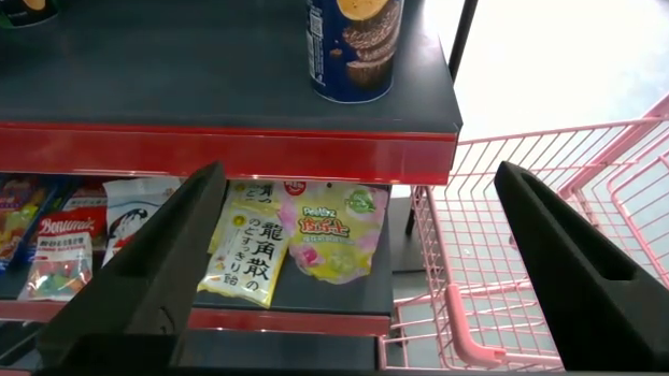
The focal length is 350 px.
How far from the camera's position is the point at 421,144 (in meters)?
0.250

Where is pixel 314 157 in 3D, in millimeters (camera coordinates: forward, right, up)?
(257, -15, 22)

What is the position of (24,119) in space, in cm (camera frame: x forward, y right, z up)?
(25.8, -23.1, 5.1)

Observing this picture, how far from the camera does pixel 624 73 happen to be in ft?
6.660

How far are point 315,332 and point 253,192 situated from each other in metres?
0.291

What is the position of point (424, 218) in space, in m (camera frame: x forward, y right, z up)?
(0.543, 0.137, -0.047)

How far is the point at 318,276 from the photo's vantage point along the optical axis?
23.87 inches

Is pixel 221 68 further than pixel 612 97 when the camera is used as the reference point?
No

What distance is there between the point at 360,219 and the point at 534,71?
6.617 ft

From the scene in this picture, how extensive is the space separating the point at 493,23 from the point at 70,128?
8.477 ft

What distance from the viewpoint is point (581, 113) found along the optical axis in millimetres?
1843

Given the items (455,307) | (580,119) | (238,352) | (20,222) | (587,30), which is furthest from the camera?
(587,30)

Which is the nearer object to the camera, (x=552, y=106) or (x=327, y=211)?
(x=327, y=211)

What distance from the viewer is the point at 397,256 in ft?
3.868

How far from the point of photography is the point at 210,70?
0.968 ft

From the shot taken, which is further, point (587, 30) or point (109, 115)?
point (587, 30)

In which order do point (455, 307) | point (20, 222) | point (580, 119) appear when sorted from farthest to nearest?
point (580, 119) > point (20, 222) > point (455, 307)

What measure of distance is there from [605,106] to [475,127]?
0.731 meters

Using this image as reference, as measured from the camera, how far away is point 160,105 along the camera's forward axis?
26.4 centimetres

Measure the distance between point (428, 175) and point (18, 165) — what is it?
31.3 cm

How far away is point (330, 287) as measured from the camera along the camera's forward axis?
0.611 metres

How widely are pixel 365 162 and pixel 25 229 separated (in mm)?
721

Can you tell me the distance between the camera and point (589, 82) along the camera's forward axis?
1.987 m
